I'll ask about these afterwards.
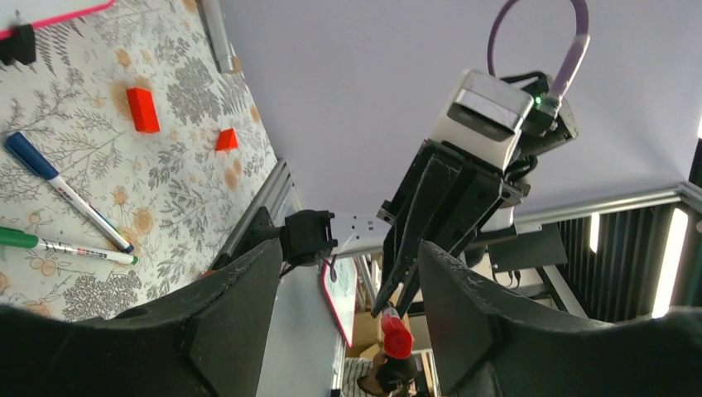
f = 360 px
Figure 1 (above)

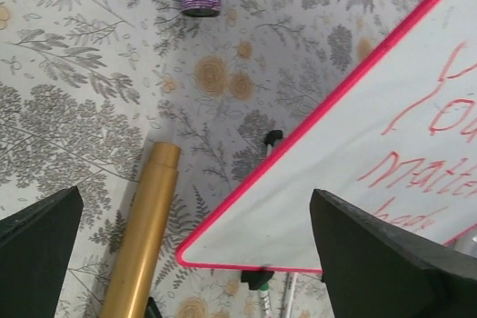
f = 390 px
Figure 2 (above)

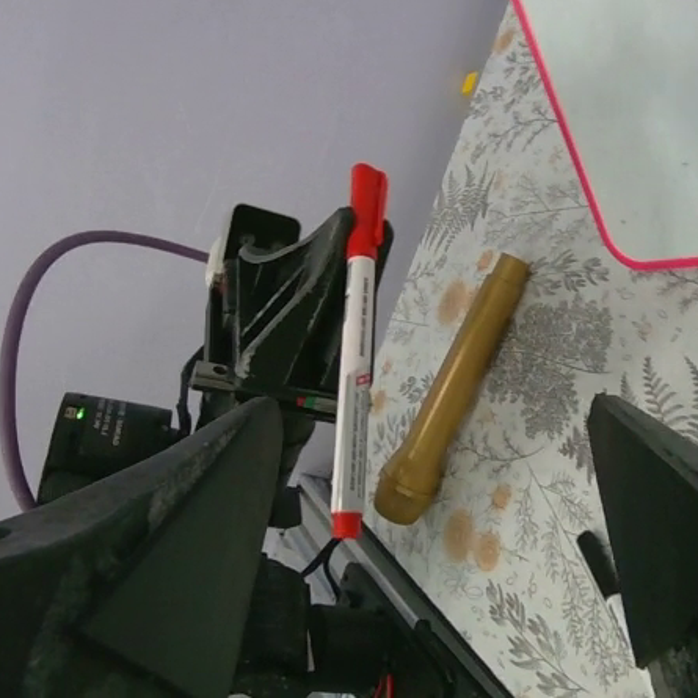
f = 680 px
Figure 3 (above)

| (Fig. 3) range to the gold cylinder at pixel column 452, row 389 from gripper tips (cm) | 39.1 |
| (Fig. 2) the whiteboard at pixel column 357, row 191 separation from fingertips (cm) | 23.5 |
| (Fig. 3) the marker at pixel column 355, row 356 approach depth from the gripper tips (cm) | 6.6 |
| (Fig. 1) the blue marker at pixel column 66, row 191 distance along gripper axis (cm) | 12.5 |
